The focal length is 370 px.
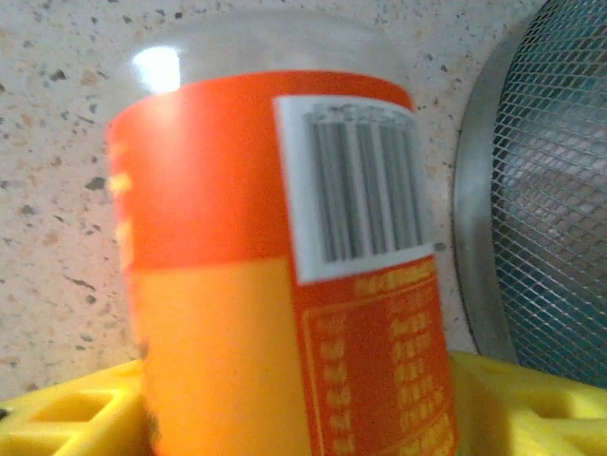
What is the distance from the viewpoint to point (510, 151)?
0.341 feet

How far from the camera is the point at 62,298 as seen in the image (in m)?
0.087

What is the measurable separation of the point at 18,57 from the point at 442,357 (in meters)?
0.116

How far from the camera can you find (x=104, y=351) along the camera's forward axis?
0.089 meters

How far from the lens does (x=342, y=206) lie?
56 millimetres

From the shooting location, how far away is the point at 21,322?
0.276 feet

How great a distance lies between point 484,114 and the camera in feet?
0.386

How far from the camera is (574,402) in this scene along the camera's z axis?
6.7 cm

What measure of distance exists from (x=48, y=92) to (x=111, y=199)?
29 millimetres

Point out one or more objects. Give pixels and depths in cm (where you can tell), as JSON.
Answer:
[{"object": "barcode", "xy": [365, 180], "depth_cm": 5.9}, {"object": "mesh wall", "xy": [541, 190]}]

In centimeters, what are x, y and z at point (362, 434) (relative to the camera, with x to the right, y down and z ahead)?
(0.9, 3.1, 5.6)

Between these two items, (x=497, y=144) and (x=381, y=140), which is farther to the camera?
(x=497, y=144)

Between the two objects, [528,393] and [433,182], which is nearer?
[528,393]

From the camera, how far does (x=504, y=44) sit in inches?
5.18

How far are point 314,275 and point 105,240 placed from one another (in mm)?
63

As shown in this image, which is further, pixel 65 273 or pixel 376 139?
pixel 65 273

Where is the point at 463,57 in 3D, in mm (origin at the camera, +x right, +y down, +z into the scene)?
(58, -64, 135)

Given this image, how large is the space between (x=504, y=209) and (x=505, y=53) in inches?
2.26
